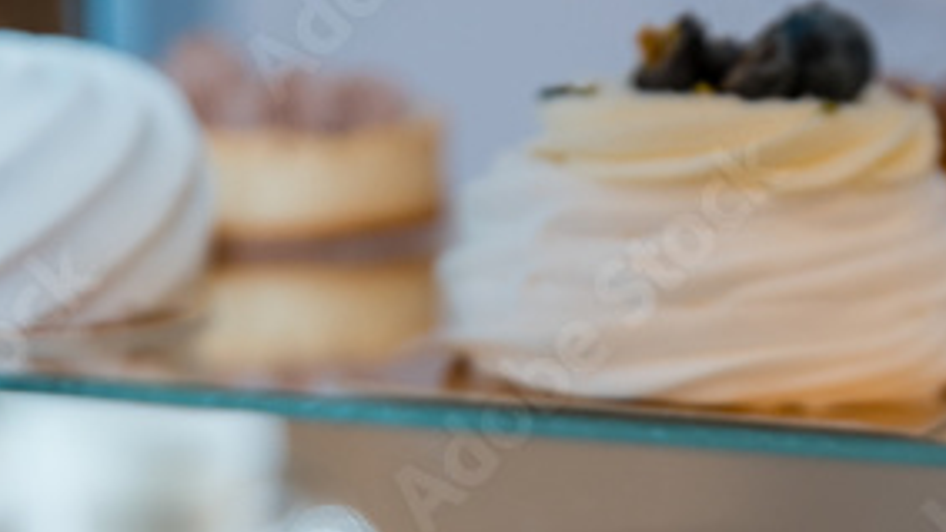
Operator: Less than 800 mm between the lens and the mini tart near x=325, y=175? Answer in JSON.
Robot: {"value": false}
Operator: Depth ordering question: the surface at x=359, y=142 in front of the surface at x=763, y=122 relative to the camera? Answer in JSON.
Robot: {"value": false}
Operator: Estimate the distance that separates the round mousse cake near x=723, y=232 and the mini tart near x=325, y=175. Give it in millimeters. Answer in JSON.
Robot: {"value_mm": 175}
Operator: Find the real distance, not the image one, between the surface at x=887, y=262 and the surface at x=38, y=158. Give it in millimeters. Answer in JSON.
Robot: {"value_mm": 143}
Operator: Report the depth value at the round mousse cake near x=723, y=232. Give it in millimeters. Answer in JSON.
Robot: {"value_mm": 850}
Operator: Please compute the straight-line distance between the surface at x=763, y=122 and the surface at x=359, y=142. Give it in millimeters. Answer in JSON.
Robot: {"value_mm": 173}
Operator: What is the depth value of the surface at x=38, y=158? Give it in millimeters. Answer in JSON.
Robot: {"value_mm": 896}
